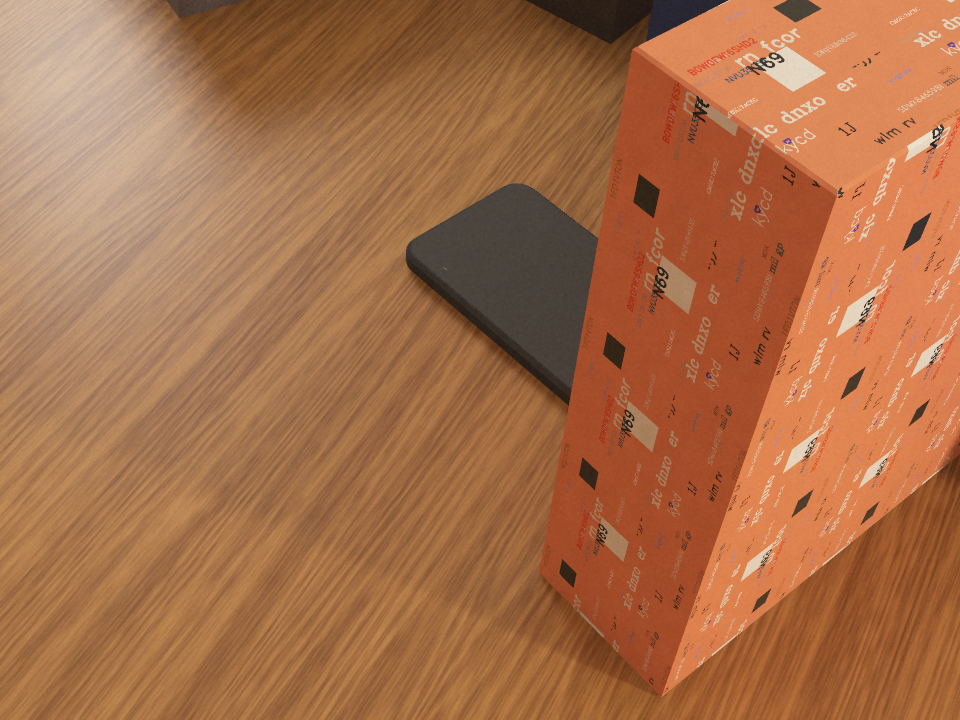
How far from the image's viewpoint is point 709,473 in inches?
14.27

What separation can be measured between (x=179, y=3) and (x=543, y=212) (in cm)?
21.6

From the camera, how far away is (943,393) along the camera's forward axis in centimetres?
44.2

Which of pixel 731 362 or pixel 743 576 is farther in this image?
pixel 743 576

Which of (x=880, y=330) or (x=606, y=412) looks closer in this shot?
(x=880, y=330)

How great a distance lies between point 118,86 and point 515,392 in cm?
24.7

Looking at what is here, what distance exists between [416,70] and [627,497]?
312 mm

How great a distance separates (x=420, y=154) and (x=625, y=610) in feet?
0.83

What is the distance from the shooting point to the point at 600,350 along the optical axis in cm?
37.6

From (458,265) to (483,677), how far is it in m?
0.18

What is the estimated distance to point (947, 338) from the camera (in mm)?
403

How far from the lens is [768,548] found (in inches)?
16.44

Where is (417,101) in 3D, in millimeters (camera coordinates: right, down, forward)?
(-29, -119, 634)

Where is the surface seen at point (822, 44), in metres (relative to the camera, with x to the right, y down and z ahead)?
(0.077, -0.071, 0.311)

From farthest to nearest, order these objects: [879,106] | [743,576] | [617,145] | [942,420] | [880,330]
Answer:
[942,420]
[743,576]
[880,330]
[617,145]
[879,106]

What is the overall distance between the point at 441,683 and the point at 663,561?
0.09 metres

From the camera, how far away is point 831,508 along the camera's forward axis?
43.9 centimetres

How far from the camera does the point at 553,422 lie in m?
0.52

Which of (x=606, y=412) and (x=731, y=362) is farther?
(x=606, y=412)

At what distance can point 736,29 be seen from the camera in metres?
0.31

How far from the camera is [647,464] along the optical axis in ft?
1.26

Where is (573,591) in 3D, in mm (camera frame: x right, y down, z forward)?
(31, 77, 459)

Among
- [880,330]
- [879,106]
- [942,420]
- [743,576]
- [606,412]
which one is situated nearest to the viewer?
[879,106]
